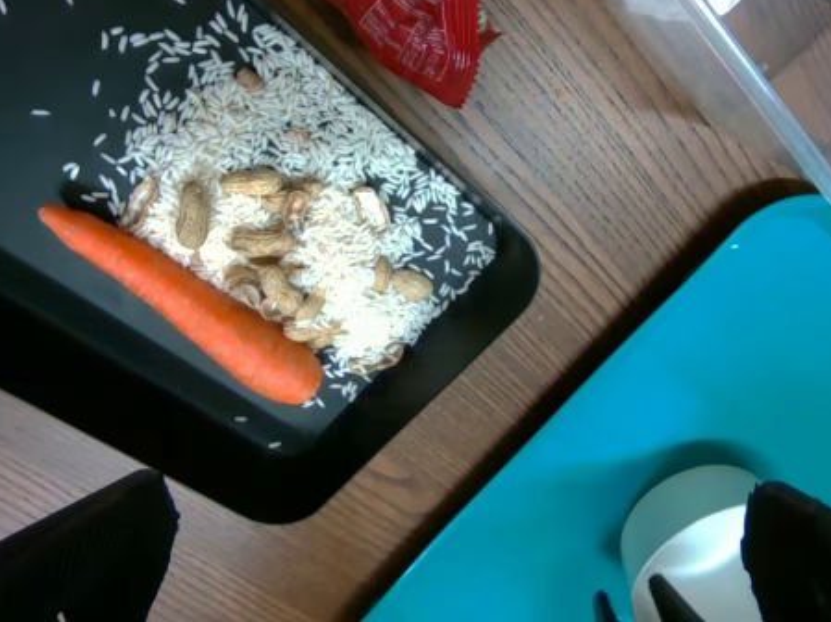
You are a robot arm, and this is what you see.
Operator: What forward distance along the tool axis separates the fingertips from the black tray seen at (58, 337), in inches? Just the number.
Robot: 6.3
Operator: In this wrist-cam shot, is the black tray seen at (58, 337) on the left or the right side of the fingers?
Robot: left
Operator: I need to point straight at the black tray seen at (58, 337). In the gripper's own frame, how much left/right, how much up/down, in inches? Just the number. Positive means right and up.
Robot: [-7.1, -2.6]
